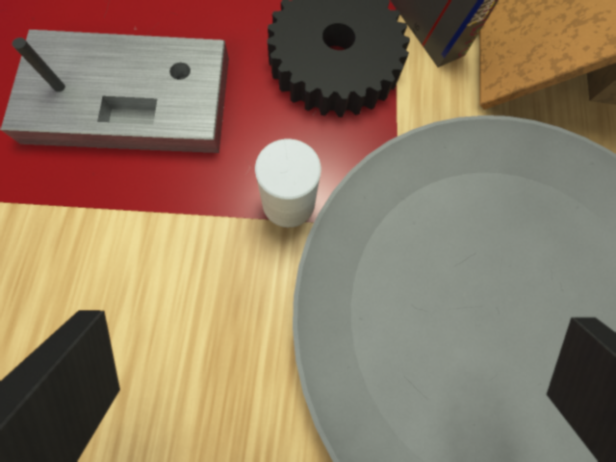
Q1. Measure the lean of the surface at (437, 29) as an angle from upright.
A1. 11 degrees

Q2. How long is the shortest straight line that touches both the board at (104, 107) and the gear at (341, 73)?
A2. 0.018 meters

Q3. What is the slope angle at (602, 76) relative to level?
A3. 90 degrees

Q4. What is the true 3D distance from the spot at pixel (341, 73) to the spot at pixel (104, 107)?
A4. 0.097 meters

